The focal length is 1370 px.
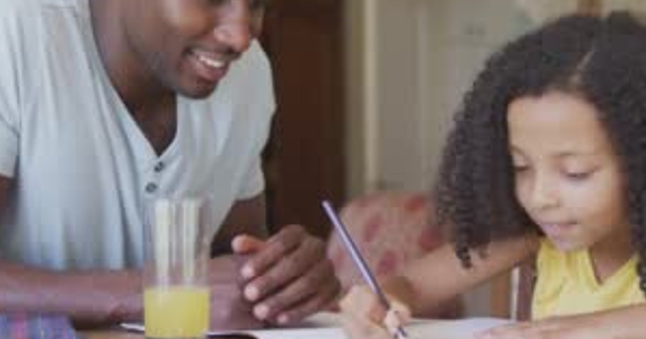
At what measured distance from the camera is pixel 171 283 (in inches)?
51.1

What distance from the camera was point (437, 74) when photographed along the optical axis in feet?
25.8

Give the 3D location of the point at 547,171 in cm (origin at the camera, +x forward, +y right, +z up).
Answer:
(154, 25, 0)

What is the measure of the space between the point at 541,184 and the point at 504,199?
19cm

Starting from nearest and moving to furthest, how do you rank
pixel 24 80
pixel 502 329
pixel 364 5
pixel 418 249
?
pixel 502 329 → pixel 24 80 → pixel 418 249 → pixel 364 5

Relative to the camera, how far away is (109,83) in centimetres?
167

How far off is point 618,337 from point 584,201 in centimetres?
29

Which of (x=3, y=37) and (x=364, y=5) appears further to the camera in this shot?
(x=364, y=5)

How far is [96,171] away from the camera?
5.35ft

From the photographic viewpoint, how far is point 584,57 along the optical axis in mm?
1611

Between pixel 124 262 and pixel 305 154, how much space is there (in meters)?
5.80

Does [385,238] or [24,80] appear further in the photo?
[385,238]

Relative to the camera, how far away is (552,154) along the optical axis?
1.55 metres

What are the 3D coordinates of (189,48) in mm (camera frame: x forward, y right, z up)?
(1630, -160, 144)

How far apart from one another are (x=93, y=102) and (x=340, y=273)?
1.03 m

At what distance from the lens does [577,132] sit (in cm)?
155

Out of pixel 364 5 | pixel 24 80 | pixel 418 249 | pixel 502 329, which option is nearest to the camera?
pixel 502 329

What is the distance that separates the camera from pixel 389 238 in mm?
2710

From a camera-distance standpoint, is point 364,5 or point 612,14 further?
point 364,5

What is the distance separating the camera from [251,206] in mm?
1908

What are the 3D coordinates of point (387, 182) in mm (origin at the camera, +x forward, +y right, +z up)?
(7481, 354, -70)

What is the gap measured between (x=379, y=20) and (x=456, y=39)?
98 cm

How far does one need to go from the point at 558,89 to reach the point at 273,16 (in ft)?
19.0
